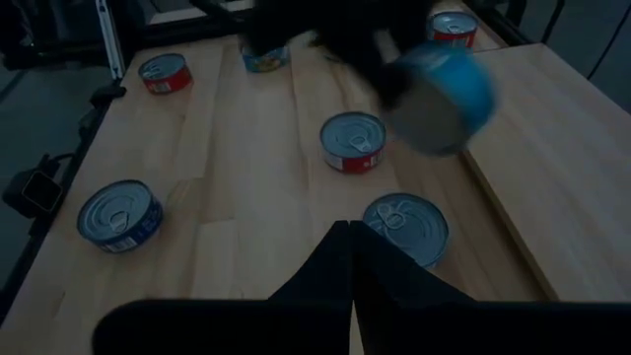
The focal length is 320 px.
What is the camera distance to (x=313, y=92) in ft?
1.752

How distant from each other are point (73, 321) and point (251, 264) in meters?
0.187

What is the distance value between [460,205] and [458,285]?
9.6cm

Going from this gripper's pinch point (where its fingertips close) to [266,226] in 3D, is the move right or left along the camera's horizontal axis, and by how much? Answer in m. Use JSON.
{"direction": "left", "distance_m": 0.070}

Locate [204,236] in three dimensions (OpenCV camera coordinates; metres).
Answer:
(-0.132, 0.065, 0.373)

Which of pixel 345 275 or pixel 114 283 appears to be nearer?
pixel 345 275

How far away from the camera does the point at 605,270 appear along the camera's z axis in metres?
0.259

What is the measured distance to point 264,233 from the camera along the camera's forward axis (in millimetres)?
367

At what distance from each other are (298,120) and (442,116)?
0.991 feet

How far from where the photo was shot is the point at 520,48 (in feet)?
1.574

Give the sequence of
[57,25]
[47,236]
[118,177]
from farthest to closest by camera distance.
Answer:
1. [57,25]
2. [118,177]
3. [47,236]

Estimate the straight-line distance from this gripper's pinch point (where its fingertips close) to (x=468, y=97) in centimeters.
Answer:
14.7

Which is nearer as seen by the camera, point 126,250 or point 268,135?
point 126,250

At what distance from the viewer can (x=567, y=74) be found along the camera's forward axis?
429 mm

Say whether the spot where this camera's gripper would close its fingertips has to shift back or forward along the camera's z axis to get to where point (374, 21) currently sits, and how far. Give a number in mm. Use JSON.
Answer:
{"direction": "forward", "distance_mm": 93}

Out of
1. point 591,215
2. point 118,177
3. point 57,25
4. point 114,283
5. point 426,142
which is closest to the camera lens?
point 426,142

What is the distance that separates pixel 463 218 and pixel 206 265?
287 mm

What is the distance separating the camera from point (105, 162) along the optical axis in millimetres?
475

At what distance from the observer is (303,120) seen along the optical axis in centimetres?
48.9

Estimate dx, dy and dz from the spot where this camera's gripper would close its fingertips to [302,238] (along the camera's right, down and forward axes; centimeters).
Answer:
(-2.8, 4.6, 24.9)

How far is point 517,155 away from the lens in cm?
34.8

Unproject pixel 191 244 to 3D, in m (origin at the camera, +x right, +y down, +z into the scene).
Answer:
(-0.145, 0.073, 0.368)

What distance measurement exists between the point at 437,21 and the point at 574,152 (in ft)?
1.191

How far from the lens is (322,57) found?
0.601 metres

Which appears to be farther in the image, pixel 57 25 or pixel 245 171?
pixel 57 25

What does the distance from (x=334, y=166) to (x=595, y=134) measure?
29.7 cm

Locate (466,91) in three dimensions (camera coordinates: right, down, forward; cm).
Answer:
(9.5, -5.7, 20.5)
